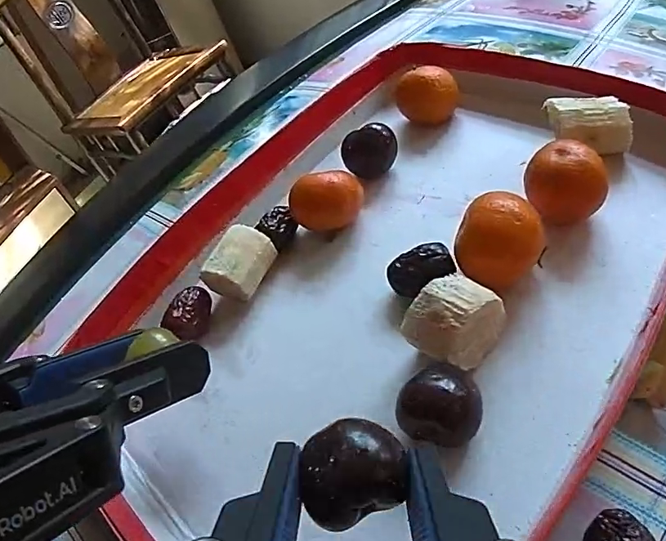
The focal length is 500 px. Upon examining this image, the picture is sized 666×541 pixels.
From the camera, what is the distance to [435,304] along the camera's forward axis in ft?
0.524

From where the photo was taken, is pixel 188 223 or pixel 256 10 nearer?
pixel 188 223

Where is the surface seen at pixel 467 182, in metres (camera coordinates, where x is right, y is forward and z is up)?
(0.064, 0.236, 0.044)

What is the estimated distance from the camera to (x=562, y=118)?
20.8cm

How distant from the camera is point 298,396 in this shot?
186 millimetres

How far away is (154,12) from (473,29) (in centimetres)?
158.1

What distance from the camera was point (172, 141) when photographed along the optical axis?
36.1 cm

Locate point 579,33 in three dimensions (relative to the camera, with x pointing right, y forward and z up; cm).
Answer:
(18.6, 32.4, 18.9)

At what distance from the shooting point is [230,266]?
21.2 cm

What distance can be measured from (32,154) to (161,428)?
1959mm

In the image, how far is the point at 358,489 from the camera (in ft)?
0.335

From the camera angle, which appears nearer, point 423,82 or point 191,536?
point 191,536

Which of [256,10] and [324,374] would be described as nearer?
[324,374]

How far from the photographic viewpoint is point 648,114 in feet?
0.703

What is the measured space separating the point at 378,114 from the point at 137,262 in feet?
0.552

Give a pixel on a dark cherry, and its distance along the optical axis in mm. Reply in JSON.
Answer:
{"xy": [353, 473], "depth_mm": 103}

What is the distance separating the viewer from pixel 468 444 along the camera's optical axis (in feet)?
0.506

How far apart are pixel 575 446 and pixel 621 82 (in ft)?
0.611
